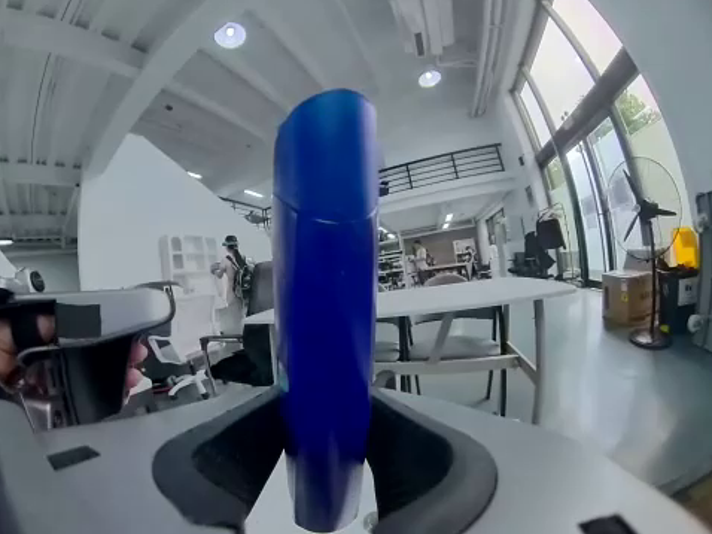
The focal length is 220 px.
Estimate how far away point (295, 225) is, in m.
0.066
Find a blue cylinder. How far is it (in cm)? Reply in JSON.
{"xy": [325, 148], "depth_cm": 6.2}
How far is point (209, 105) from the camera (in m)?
4.504
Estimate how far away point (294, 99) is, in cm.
515.6
